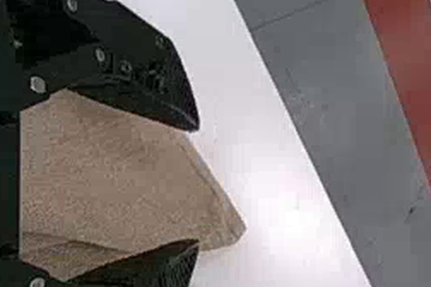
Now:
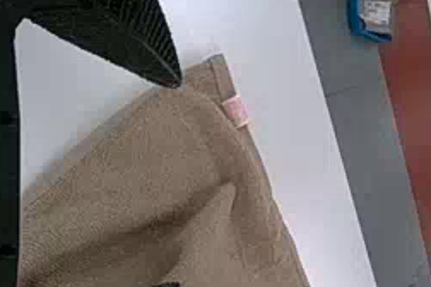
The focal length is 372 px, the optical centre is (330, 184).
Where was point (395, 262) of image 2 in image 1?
[393, 187]
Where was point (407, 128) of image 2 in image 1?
[391, 45]
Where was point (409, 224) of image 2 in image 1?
[404, 147]
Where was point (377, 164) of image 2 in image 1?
[361, 87]
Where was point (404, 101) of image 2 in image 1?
[384, 15]
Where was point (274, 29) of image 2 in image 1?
out of view
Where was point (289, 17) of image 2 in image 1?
out of view
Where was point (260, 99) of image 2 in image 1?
out of view
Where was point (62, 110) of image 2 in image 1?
out of view
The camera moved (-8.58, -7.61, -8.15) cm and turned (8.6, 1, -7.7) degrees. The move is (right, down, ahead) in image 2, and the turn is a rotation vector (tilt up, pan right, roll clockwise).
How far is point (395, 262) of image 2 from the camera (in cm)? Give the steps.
In image 1: (393, 187)
Lens distortion: small
With the camera's turn undone = (393, 187) rotated by (-8.6, -1, 7.7) degrees = (382, 251)
Disparity in x = 382 - 395 = -13 px
Pixels from centre = 382 - 330 = 52 px
Depth = (focal length * move right - pixels from centre * move ahead) / disparity = (372 * (-8.58) - 52 * (-8.15)) / (-13) = (-3191.76 - (-423.8)) / (-13) = -2767.96 / (-13) = 212.9 cm
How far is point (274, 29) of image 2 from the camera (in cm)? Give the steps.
In image 1: out of view, so can't triangulate
Estimated depth ~ 41.5 cm
